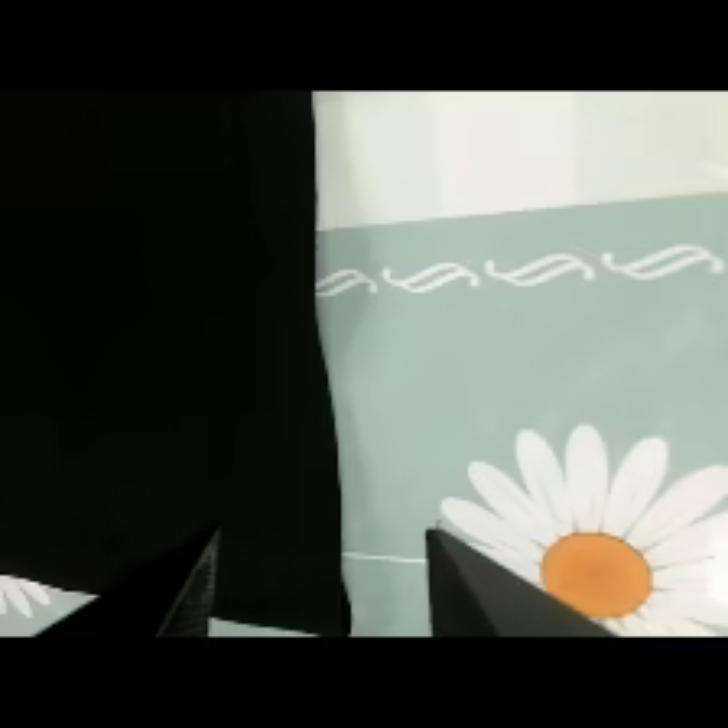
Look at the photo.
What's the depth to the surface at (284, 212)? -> 25.9 cm
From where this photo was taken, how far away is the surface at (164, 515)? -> 34.5 cm
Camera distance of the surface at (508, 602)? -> 14.6 cm
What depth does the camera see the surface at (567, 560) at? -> 27.9 cm
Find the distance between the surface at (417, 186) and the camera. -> 24.2 cm
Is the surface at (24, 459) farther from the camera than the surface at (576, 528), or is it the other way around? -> The surface at (24, 459)
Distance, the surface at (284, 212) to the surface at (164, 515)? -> 15.8 cm
